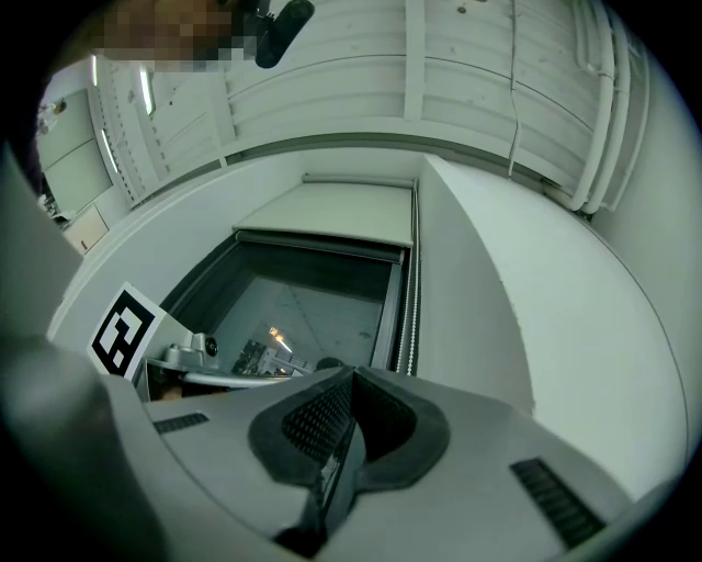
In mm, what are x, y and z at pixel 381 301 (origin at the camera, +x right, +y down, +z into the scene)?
(76, 51, 439)

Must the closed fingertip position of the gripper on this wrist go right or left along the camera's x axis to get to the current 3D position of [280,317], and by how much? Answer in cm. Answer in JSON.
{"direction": "left", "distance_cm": 18.5}

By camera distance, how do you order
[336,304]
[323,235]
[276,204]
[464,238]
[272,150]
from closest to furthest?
[464,238] → [336,304] → [323,235] → [276,204] → [272,150]

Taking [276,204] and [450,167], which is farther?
[276,204]

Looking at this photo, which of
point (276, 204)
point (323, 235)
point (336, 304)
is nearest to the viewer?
point (336, 304)

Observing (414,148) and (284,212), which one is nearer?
(284,212)

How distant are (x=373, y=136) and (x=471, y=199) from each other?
4.071 ft

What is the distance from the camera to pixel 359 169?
3.244 ft

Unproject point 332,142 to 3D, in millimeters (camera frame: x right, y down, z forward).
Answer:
(-163, -1136, 1100)

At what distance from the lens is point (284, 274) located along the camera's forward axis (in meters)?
0.516

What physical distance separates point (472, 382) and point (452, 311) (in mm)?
99

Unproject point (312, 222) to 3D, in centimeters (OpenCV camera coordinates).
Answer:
(-16.2, -23.8, 62.3)

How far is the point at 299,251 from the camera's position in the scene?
0.595 metres

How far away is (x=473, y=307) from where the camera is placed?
141mm

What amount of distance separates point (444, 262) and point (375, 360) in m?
0.230

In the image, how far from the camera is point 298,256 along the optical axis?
579 millimetres

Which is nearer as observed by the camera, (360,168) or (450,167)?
(450,167)

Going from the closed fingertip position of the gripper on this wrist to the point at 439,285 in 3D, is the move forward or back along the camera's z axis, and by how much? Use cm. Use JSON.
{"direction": "forward", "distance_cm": 16.0}

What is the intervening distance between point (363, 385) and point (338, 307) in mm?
342

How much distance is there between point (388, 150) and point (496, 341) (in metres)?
1.180

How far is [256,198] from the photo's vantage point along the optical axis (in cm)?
72.8

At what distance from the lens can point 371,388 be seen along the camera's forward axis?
85mm

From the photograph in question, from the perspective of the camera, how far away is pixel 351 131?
916 millimetres

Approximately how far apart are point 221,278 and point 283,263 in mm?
247

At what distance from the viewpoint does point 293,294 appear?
0.461 metres

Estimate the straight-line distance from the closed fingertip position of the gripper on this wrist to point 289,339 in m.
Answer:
0.312

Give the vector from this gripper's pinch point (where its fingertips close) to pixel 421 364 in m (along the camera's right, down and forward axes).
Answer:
(0.127, 0.092, 0.154)
